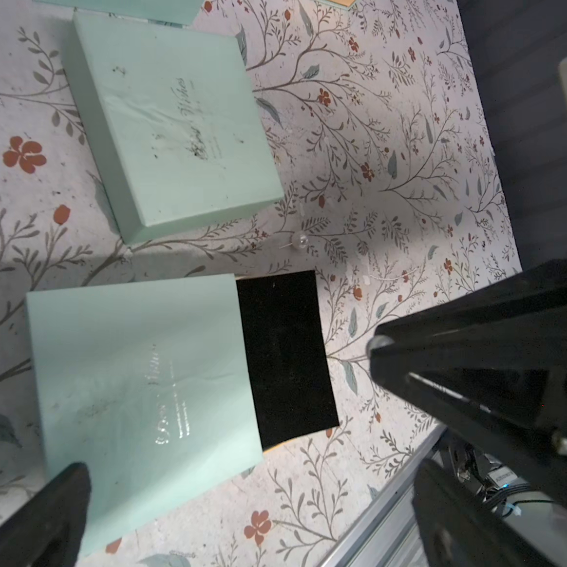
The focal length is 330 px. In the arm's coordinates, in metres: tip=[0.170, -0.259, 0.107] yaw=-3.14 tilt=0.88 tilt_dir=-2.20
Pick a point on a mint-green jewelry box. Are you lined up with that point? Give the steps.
Mint-green jewelry box: at (160, 82)
Where the gripper would land, going straight down: (173, 442)
Offset right in the picture ≈ -0.015 m
Offset up in the picture ≈ 0.157 m
Picture right, in the arm's axes = (cos(yaw), sin(yaw)) = (cos(-3.14), sin(-3.14)) = (-1.000, -0.002)
Picture up, in the arm's axes = (-sin(yaw), cos(yaw)) = (0.002, -1.000)
Move = offset right × picture right + offset up × picture up = -0.015 × (-1.000, -0.002) + 0.157 × (0.002, -1.000) = (0.015, -0.157) m
Target = tip + move = (0.170, -0.259) + (0.015, -0.157) = (0.185, -0.416) m
Distance to move = √(0.015² + (-0.157)²) = 0.158 m
Lined up (within 0.02 m)? 0.158 ≥ 0.02, so no
